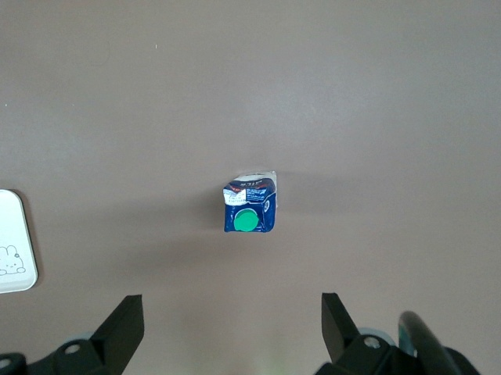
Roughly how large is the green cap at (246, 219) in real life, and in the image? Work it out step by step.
True size ≈ 3.3 cm
Edges: (246, 208), (246, 231)
Size in pixels = 231 - 208 = 23 px
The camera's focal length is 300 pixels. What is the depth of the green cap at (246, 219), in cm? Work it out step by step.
Depth = focal length * true size / size in pixels = 300 * 3.3 / 23 = 43.0 cm
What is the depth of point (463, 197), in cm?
62.1
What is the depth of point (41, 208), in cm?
63.5
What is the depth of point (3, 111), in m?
0.609
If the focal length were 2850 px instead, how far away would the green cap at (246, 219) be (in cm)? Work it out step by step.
Depth = focal length * true size / size in pixels = 2850 * 3.3 / 23 = 408.9 cm
